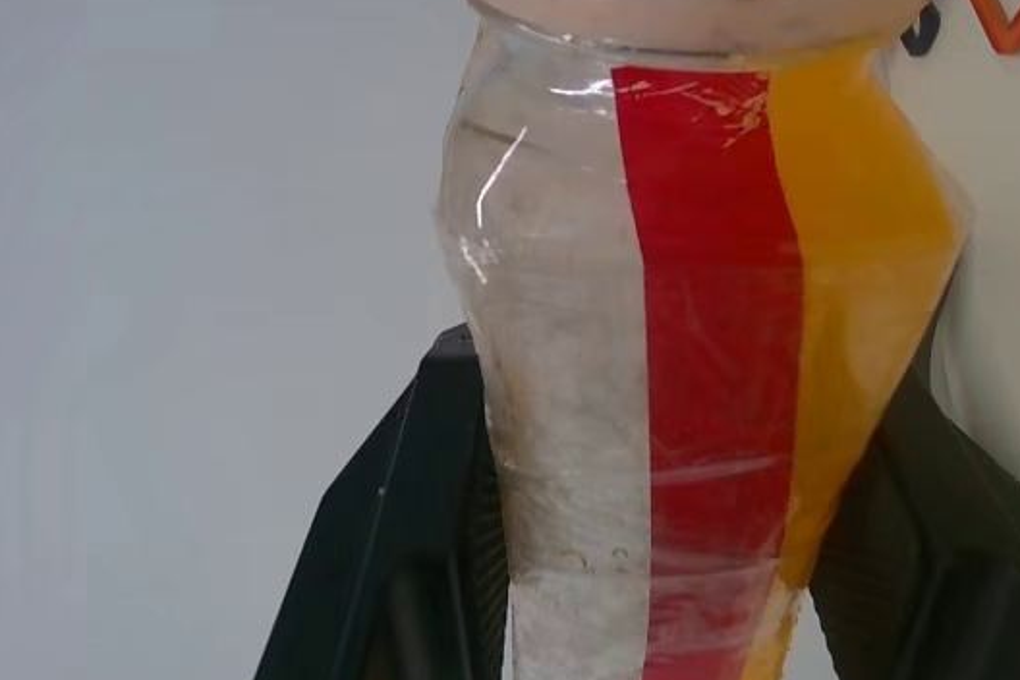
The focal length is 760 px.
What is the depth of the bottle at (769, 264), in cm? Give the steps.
Real size ≈ 4.0 cm
Edges: (449, 264), (951, 264)
Size in pixels = 951 - 449 = 502 px
Distance from the camera = focal length * real size / size in pixels = 760 * 4.0 / 502 = 6.1 cm
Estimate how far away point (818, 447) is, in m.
0.063
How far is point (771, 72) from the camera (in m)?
0.059
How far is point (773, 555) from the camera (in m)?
0.070
